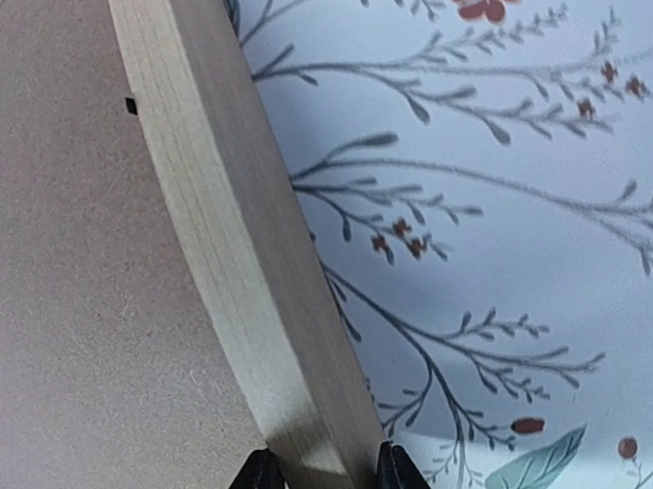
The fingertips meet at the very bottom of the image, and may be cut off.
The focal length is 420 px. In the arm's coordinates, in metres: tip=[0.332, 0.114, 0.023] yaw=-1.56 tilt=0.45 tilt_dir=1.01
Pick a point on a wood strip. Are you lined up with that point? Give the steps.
Wood strip: pixel (239, 224)
Going straight down, the gripper lands at: (327, 465)
Offset right in the picture ≈ -0.014 m
Offset up in the picture ≈ 0.059 m
Picture right, in the arm's axes = (cos(yaw), sin(yaw)) = (cos(-1.56), sin(-1.56)) = (0.011, -1.000)
Picture up, in the arm's axes = (-sin(yaw), cos(yaw)) = (1.000, 0.011)
Move = offset right × picture right + offset up × picture up = -0.014 × (0.011, -1.000) + 0.059 × (1.000, 0.011) = (0.059, 0.015) m
Goal = tip + move = (0.332, 0.114) + (0.059, 0.015) = (0.391, 0.129) m
Distance to move = √(0.059² + 0.015²) = 0.061 m
Lined up (within 0.02 m)? 0.061 ≥ 0.02, so no
